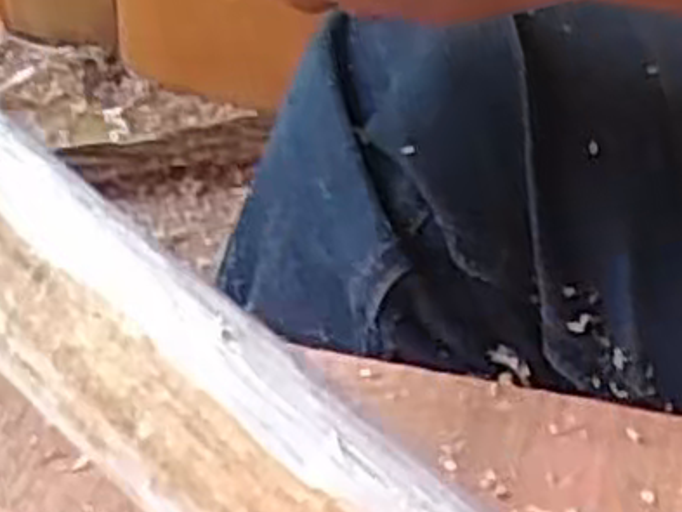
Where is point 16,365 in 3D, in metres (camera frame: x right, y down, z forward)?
(-0.052, 0.017, 0.207)

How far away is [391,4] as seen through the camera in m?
0.278

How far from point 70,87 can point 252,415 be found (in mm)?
458

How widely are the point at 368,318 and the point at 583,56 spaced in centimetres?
9.7

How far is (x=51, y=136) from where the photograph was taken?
23.76 inches

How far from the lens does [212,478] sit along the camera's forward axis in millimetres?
192

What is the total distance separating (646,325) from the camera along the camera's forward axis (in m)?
0.344

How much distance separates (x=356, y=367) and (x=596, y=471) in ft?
0.226

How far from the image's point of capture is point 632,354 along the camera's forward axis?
1.134 ft

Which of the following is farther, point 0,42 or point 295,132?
point 0,42

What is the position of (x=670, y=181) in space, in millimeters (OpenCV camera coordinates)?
(89, -20, 359)

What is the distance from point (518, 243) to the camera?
0.357 m

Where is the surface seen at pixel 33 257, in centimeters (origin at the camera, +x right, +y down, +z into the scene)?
(-4.8, 0.0, 20.2)

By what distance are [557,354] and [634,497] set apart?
5.0cm

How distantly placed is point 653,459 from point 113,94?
369 millimetres

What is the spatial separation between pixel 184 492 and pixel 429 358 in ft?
0.544

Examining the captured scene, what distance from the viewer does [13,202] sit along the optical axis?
20.4 centimetres

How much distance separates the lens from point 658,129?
367mm

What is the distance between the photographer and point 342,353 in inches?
14.04
